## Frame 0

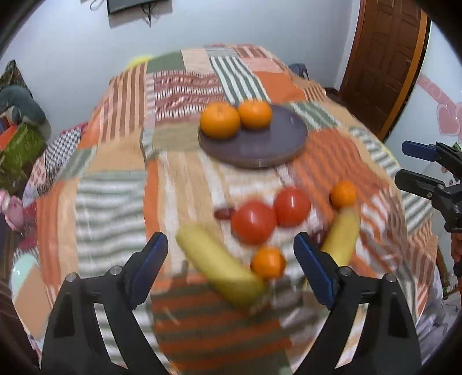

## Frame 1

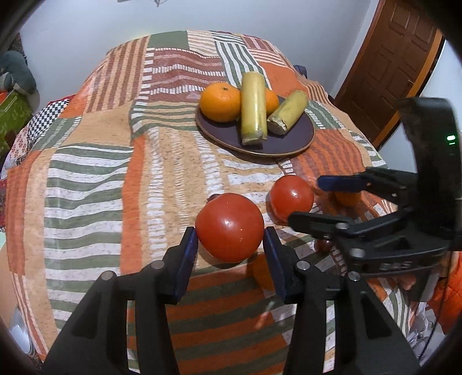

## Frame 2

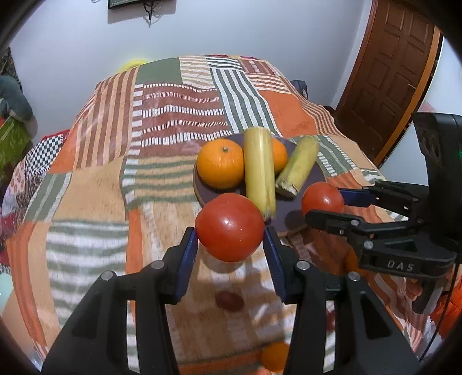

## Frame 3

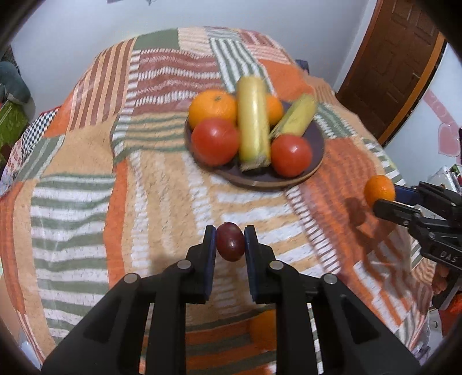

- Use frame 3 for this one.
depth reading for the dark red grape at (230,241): 0.106m.
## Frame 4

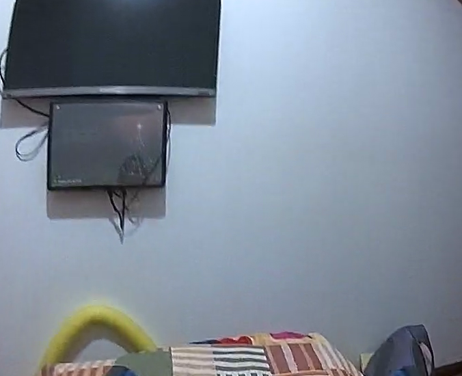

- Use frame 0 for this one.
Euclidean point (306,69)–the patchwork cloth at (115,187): 1.557m.
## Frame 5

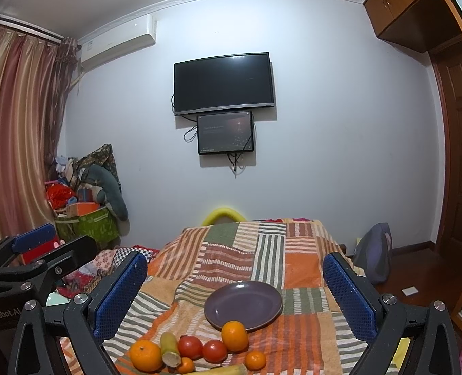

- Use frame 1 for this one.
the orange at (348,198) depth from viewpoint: 0.176m.
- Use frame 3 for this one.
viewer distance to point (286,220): 0.165m.
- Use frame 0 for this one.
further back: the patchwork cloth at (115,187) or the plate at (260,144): The plate.
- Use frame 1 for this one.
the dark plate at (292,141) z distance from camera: 0.245m.
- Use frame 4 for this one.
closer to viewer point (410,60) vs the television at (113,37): The television at (113,37).
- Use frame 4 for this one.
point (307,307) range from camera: 1.584m.
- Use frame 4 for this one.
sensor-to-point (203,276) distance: 1.473m.
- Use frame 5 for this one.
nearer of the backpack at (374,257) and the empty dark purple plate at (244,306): The empty dark purple plate.
